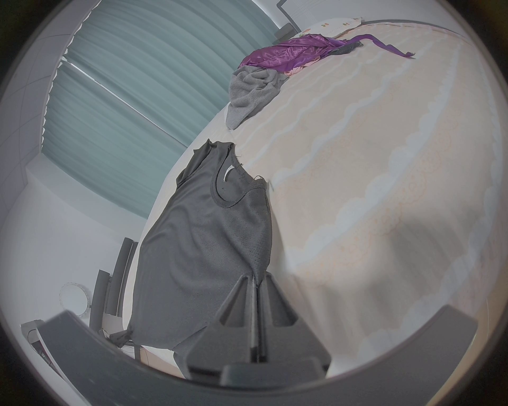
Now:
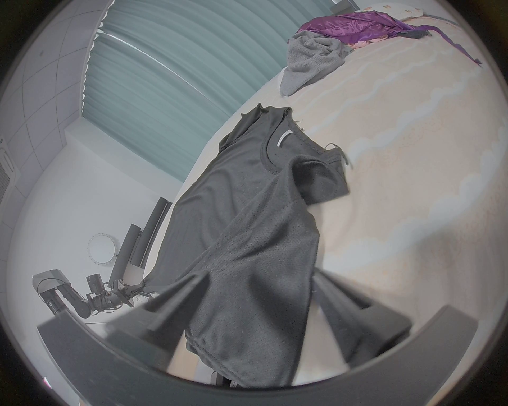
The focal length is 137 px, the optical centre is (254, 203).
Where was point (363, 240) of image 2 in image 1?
[285, 250]
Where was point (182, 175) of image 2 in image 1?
[144, 211]
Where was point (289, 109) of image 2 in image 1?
[232, 145]
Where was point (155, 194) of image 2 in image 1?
[120, 235]
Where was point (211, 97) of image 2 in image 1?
[167, 129]
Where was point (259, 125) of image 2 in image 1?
[210, 160]
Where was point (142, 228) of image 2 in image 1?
[111, 273]
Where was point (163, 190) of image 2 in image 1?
[127, 230]
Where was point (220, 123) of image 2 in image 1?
[178, 155]
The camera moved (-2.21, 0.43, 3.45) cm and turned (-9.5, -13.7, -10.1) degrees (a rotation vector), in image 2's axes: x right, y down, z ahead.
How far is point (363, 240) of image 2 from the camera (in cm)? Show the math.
Same point in image 1: (285, 250)
Lens distortion: too large to triangulate
Depth by eye ≈ 6.9 cm
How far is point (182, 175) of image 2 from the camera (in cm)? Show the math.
Same point in image 1: (144, 211)
Lens distortion: too large to triangulate
Depth by eye ≈ 238.1 cm
